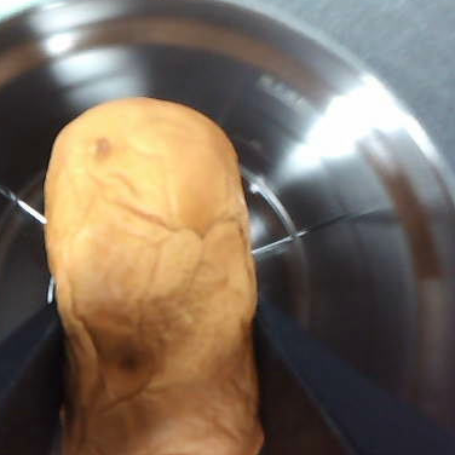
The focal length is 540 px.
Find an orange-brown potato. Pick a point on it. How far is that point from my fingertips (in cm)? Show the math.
Where the fingertips would meet: at (160, 314), depth ≈ 12.3 cm
Orange-brown potato: at (153, 283), depth ≈ 10.4 cm
Forward = object depth − fingertip depth = 10.4 − 12.3 = -1.9 cm
Right of the fingertips ≈ -0.2 cm
Down from the fingertips ≈ -1.0 cm
Distance = √(forward² + right² + down²) = √((-1.9)² + (-0.2)² + (-1.0)²) = 2.2 cm
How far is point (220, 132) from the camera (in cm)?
12.7
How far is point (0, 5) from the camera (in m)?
0.193
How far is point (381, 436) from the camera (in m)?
0.070
